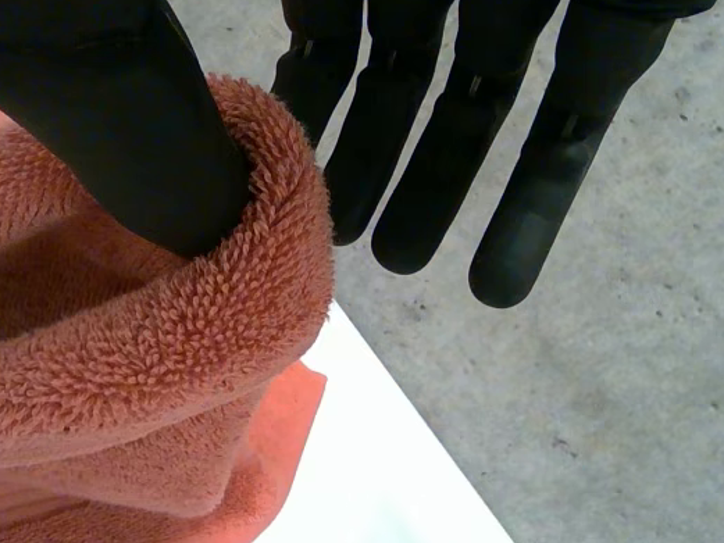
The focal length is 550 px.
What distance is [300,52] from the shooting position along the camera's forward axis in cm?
13.2

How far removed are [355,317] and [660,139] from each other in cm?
36.0

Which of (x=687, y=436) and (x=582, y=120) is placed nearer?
(x=582, y=120)

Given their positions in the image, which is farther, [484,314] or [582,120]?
[484,314]

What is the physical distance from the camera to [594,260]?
0.561m

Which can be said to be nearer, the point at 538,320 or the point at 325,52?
the point at 325,52

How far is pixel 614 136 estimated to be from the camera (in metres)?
0.551

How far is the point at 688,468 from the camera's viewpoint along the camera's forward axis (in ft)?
1.772

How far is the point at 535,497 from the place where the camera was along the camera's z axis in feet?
1.927

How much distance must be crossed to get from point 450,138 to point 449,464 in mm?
523

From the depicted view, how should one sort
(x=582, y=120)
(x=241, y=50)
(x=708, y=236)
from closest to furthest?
(x=582, y=120) → (x=708, y=236) → (x=241, y=50)

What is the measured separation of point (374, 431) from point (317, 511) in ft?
0.500

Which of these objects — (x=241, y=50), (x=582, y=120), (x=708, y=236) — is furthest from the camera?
(x=241, y=50)

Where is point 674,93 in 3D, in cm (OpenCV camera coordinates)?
(29.4, -16.7, 53.3)

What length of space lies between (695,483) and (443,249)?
1.103 ft

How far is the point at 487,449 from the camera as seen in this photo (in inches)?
23.69

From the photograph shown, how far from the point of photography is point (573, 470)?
1.883ft

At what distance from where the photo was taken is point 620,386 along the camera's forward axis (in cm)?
55.7

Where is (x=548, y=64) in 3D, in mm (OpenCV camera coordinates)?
(187, -209, 568)

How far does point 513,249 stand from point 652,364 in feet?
1.655

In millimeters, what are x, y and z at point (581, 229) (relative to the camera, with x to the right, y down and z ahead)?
(220, -42, 563)

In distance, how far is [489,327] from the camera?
59.6 cm

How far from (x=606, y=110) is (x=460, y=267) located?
1.608 ft
